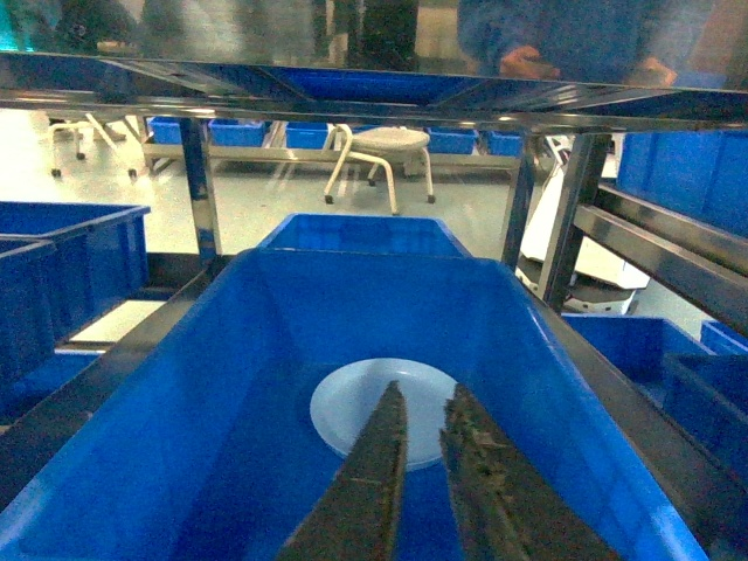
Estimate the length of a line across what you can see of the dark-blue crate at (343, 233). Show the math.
Actual size ≈ 33.4 cm
Edges: (274, 230), (455, 238)
Size in pixels = √((455 − 274)² + (238 − 230)²) = 181 px
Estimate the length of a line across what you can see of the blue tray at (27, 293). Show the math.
Actual size ≈ 17.7 cm
Edges: (27, 242), (27, 372)
Size in pixels = 372 − 242 = 130 px
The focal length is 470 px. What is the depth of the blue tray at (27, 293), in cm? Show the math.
Depth = focal length × actual size ÷ size in pixels = 470 × 17.7 ÷ 130 = 64.0 cm
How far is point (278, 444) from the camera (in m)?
0.500
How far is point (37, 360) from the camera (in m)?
0.655
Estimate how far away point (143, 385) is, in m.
0.325
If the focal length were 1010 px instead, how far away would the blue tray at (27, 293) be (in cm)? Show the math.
Depth = focal length × actual size ÷ size in pixels = 1010 × 17.7 ÷ 130 = 137.5 cm
